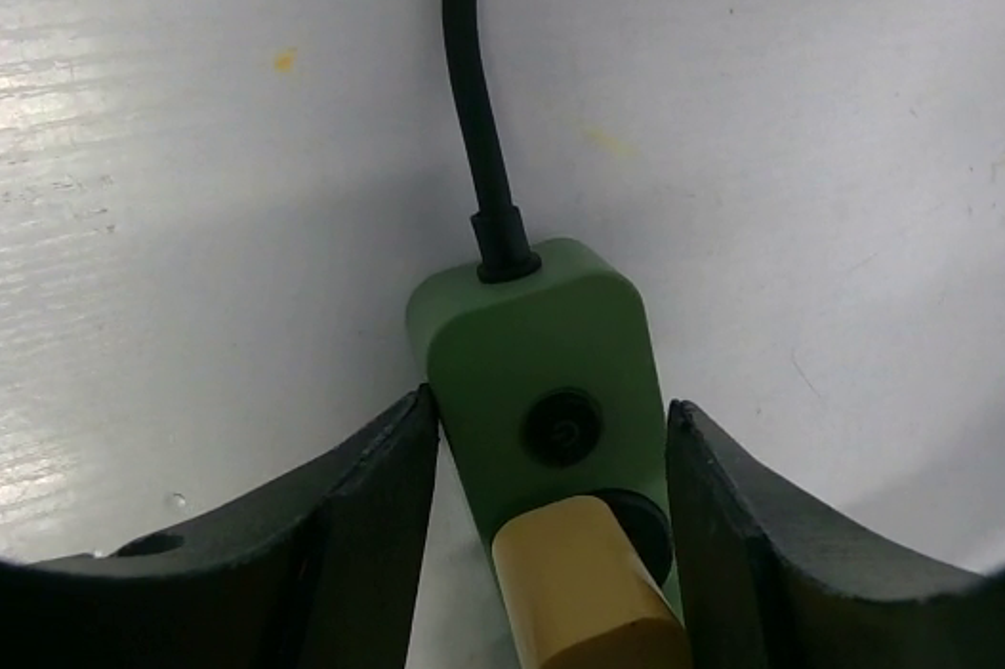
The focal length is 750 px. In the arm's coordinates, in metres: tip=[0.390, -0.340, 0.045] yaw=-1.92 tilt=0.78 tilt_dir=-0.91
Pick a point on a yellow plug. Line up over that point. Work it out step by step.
Yellow plug: at (601, 645)
Going straight down, the gripper lands at: (554, 413)
Error right in the picture ≈ -0.012 m (as if seen from straight overhead; perspective puts the point's pixel right of the landing spot)
Error up in the picture ≈ -0.022 m
Picture right, in the arm's axes = (cos(yaw), sin(yaw)) = (cos(-1.92), sin(-1.92)) = (-0.342, -0.940)
Picture up, in the arm's axes = (-sin(yaw), cos(yaw)) = (0.940, -0.342)
Move = error right * picture right + error up * picture up = -0.012 * (-0.342, -0.940) + (-0.022) * (0.940, -0.342) = (-0.017, 0.019) m
New position = tip + move = (0.390, -0.340) + (-0.017, 0.019) = (0.373, -0.321) m
Distance to move = sqrt((-0.017)^2 + 0.019^2) = 0.025 m
Already lined up (within 0.02 m)? 0.025 >= 0.02, so no
